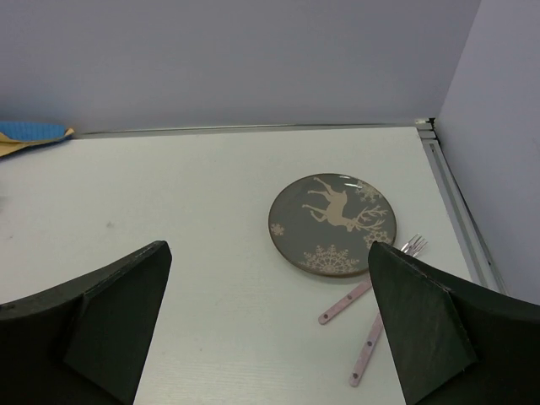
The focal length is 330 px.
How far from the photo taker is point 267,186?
64.8cm

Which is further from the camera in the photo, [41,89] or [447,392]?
[41,89]

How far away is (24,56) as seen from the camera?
0.69 m

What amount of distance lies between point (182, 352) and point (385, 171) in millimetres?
478

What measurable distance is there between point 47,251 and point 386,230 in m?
0.59

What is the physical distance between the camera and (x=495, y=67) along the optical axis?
0.53 metres

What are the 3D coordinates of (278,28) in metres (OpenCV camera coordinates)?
(0.022, -0.321, 0.613)

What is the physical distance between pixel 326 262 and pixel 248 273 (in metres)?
0.12

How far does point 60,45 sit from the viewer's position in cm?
66.3

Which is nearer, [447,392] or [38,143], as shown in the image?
[447,392]

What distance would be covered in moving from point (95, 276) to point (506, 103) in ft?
1.97

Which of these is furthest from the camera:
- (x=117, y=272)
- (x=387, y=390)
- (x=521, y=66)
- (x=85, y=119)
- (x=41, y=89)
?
(x=85, y=119)

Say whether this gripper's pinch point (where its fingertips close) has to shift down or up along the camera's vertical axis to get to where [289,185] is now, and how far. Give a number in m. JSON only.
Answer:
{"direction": "up", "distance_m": 0.051}

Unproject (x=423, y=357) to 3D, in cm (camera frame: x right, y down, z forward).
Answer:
(4.5, 4.5, 9.5)

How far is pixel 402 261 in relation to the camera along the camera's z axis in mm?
112

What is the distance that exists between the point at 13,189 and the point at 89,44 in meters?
0.35

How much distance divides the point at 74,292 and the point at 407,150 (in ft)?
2.29

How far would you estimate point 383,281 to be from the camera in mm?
128

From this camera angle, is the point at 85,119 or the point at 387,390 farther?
the point at 85,119

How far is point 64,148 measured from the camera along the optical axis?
0.78 metres

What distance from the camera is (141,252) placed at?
12.5 cm

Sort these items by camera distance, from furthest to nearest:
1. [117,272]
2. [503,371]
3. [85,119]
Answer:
[85,119] → [117,272] → [503,371]

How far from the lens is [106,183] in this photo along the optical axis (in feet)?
2.28

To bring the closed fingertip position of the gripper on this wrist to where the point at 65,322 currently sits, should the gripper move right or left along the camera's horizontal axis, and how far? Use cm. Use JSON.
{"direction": "left", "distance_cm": 4.6}

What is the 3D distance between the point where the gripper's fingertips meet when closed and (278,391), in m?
0.35

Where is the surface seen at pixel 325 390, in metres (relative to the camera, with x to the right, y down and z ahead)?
(0.074, 0.241, 0.419)

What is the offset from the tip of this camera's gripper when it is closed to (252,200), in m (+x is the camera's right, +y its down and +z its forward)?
(-0.027, -0.022, 0.480)
